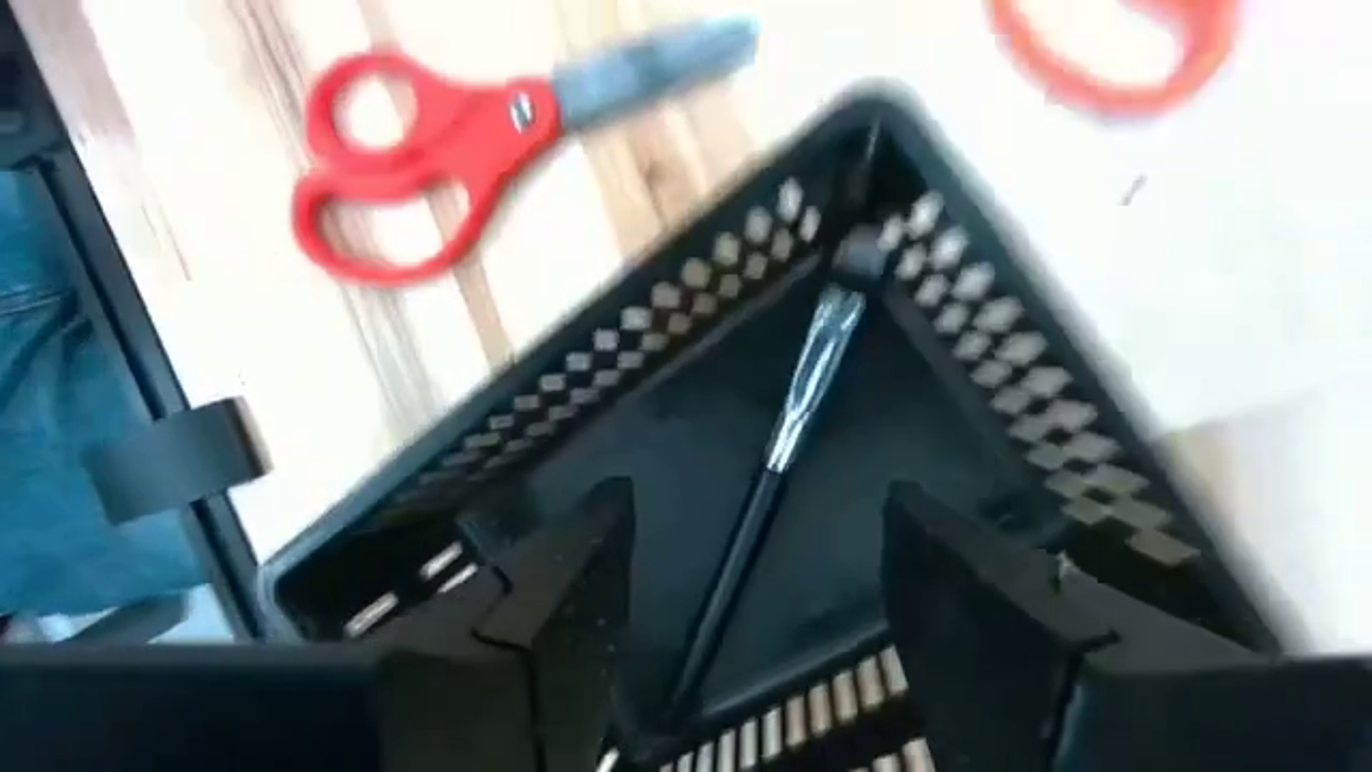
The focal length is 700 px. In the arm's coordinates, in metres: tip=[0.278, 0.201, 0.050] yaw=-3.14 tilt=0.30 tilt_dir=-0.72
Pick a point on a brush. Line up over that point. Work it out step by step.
Brush: pixel (783, 438)
Where the gripper would land: (785, 428)
Gap right in the image ≈ 0.000 m
Gap up in the image ≈ -0.002 m
Image right, in the arm's axes = (cos(yaw), sin(yaw)) = (cos(-3.14), sin(-3.14)) = (-1.000, -0.002)
Image up, in the arm's axes = (-sin(yaw), cos(yaw)) = (0.002, -1.000)
Move = gap right * image right + gap up * image up = 0.000 * (-1.000, -0.002) + (-0.002) * (0.002, -1.000) = (0.000, 0.002) m
Target = tip + move = (0.278, 0.201) + (0.000, 0.002) = (0.278, 0.203) m
Distance to move = sqrt(0.000^2 + 0.002^2) = 0.002 m
Lined up to begin with (within 0.02 m)? 0.002 < 0.02, so yes
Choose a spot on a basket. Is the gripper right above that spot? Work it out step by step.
Basket: pixel (1008, 438)
Where the gripper would land: (785, 428)
Gap right in the image ≈ 0.049 m
Gap up in the image ≈ 0.001 m
Image right, in the arm's axes = (cos(yaw), sin(yaw)) = (cos(-3.14), sin(-3.14)) = (-1.000, -0.002)
Image up, in the arm's axes = (-sin(yaw), cos(yaw)) = (0.002, -1.000)
Move = gap right * image right + gap up * image up = 0.049 * (-1.000, -0.002) + 0.001 * (0.002, -1.000) = (-0.049, -0.001) m
Target = tip + move = (0.278, 0.201) + (-0.049, -0.001) = (0.229, 0.200) m
Distance to move = sqrt((-0.049)^2 + (-0.001)^2) = 0.049 m
Lined up (within 0.02 m)? 0.049 >= 0.02, so no
